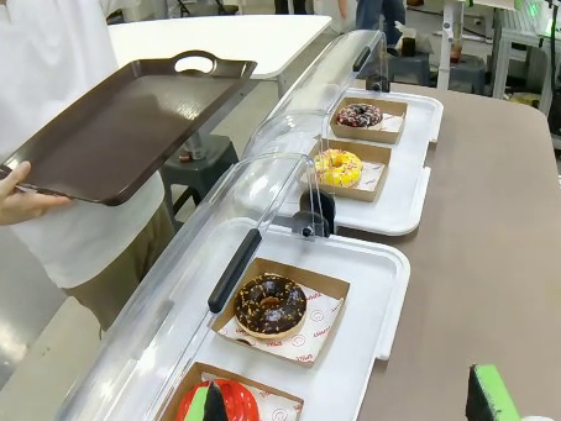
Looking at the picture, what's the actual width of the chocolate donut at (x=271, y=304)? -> Close to 0.089 m.
